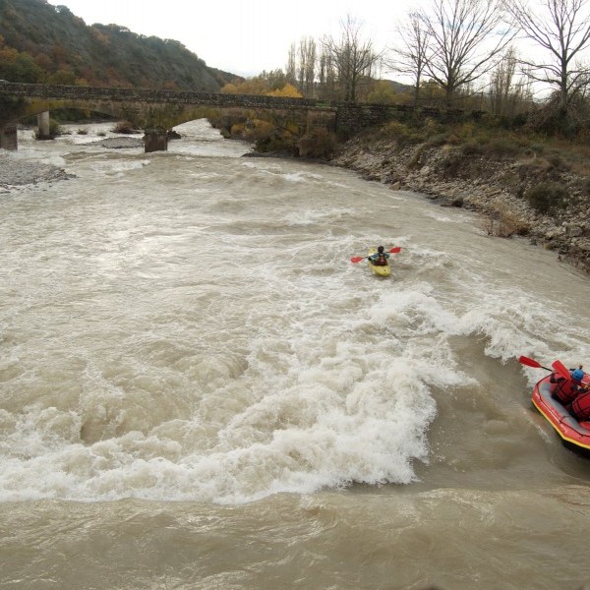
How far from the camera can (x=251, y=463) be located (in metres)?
5.69

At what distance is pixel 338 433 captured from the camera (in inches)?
249

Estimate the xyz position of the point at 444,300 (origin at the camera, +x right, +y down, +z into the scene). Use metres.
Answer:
(3.24, 0.12, 10.59)

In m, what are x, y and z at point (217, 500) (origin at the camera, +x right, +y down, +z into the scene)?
(-0.82, 2.17, 5.18)

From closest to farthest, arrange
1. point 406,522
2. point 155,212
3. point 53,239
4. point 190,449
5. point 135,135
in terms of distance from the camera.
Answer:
1. point 406,522
2. point 190,449
3. point 53,239
4. point 155,212
5. point 135,135

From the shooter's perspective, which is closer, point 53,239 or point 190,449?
point 190,449

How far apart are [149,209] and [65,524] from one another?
1405 cm

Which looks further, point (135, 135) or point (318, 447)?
point (135, 135)

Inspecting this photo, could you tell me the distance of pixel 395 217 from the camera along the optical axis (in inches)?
685

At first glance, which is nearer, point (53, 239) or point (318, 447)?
point (318, 447)

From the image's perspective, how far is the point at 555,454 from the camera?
248 inches

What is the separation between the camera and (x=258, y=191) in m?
21.0

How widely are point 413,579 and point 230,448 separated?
8.46ft

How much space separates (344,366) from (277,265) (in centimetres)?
516

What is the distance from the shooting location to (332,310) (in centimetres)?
998

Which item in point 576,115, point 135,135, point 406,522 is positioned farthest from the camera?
point 135,135

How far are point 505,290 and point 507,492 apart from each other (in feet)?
21.8

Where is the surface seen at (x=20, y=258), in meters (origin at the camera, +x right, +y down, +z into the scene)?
(-6.76, -0.91, 12.05)

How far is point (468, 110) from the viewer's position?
1194 inches

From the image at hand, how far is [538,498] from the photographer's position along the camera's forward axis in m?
5.30

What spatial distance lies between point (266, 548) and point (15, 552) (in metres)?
2.23

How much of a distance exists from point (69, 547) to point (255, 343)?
4487 millimetres

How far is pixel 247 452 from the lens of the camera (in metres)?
5.83
